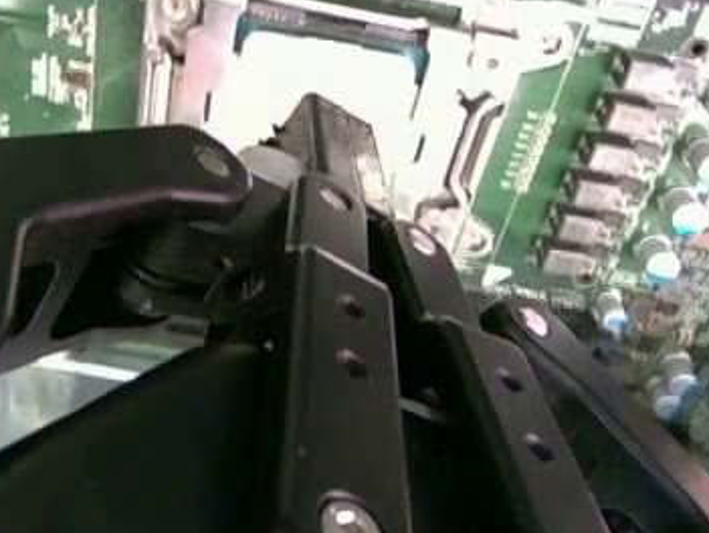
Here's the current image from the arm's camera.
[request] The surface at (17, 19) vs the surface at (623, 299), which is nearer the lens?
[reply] It looks like the surface at (17, 19) is nearer.
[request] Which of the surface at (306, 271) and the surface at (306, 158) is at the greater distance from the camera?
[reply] I think the surface at (306, 158).
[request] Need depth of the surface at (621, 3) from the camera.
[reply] Close to 0.173 metres.
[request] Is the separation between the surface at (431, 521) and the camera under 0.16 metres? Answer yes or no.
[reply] Yes
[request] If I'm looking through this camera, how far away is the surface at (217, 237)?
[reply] 0.106 metres from the camera.
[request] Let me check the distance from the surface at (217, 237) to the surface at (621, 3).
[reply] approx 0.113 metres
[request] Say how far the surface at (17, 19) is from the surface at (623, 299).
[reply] Somewhere around 0.170 metres.
